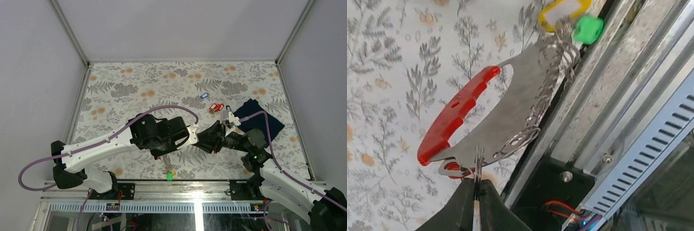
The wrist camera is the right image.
Range to the yellow tag at 564,9? Roughly is fine. Reply in plain English.
29 cm or so.
Quick one: is the green tag at 589,29 under 1 cm wide? Write 1 for yes and 0 for no.
0
From where this photo was taken, how far away is the green tag at 589,29? Roughly is fine. Reply in plain English.
Roughly 28 cm.
